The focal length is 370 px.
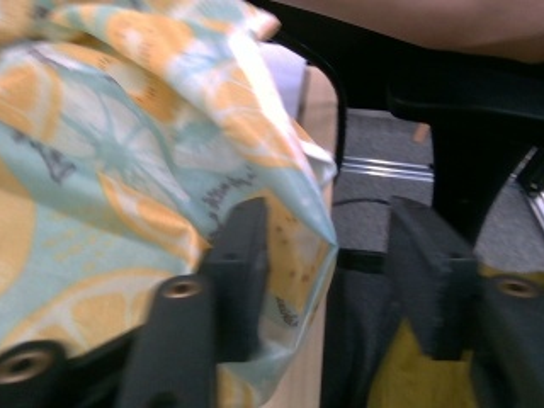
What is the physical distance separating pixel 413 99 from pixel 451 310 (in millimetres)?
299

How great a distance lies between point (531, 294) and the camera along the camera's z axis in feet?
0.209

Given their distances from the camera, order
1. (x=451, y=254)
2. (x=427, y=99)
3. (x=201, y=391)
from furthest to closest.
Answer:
1. (x=427, y=99)
2. (x=451, y=254)
3. (x=201, y=391)

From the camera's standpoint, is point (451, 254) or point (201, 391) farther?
point (451, 254)

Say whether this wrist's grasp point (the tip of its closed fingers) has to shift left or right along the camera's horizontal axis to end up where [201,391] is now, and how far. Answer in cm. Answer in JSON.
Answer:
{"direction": "left", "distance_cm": 2.5}

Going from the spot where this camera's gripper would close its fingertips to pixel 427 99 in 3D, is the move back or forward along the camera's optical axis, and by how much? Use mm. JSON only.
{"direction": "forward", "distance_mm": 214}

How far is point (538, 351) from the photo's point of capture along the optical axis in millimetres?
51

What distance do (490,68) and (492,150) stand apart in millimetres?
80

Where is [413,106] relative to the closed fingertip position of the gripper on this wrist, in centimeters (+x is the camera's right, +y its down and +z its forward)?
(11.3, -9.6, 21.5)

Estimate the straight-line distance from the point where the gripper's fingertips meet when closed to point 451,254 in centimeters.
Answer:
4.5

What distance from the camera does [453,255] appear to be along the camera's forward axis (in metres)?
0.072

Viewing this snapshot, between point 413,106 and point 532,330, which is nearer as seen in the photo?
point 532,330

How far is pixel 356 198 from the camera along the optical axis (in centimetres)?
127.6

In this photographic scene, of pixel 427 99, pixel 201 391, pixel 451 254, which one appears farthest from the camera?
pixel 427 99

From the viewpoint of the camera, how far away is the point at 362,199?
4.080 feet

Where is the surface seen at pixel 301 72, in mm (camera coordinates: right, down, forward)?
(32, -141, 393)

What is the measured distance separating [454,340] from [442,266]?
1.7 cm

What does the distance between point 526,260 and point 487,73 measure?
0.982 metres

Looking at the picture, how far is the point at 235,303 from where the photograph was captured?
7.3cm

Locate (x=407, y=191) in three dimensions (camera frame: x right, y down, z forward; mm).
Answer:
(485, -45, 1297)

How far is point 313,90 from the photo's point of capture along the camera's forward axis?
1.251 ft

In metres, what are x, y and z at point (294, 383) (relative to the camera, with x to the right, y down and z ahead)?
(0.012, 0.093, 0.190)

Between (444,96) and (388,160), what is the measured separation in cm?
112.2

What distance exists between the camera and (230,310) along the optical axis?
0.074 m

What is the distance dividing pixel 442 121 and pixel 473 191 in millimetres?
120

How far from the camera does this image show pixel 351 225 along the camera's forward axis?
1203mm
